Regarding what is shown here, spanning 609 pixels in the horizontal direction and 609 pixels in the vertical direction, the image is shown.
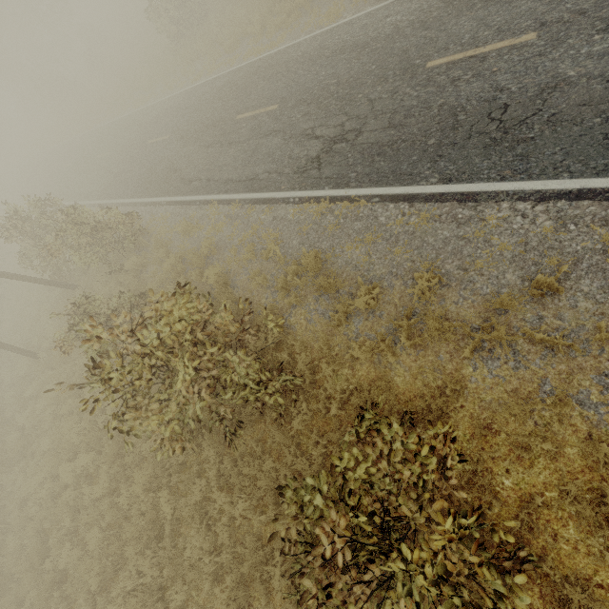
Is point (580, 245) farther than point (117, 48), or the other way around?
point (117, 48)

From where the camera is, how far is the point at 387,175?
717 centimetres

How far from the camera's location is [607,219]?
478 cm

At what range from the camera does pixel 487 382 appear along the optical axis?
16.0 feet

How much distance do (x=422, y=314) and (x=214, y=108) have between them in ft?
44.0

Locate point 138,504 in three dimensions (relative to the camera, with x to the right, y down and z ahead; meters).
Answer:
(-4.17, 5.03, 7.64)

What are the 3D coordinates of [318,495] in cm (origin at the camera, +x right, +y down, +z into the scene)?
(15, 201, 321)

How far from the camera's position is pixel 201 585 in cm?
630

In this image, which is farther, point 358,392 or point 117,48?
point 117,48

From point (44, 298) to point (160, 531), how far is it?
1463cm

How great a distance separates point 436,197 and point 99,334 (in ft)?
22.3

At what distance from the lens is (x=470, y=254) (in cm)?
570

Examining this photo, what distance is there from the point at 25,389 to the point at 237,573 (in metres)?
13.5

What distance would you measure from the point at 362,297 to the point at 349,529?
3768mm

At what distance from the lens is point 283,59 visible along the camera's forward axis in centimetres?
1198

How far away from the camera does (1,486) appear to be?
11.9 m

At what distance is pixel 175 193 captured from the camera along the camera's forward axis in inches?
501

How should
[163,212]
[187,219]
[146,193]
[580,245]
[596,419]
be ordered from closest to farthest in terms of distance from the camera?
[596,419]
[580,245]
[187,219]
[163,212]
[146,193]

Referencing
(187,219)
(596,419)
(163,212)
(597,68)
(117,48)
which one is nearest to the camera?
(596,419)

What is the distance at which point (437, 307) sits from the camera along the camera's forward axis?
5.67 m

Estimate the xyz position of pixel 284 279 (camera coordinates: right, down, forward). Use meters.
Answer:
(-0.49, -0.64, 7.69)

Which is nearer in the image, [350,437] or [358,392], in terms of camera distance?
[350,437]

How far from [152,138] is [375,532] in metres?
19.4
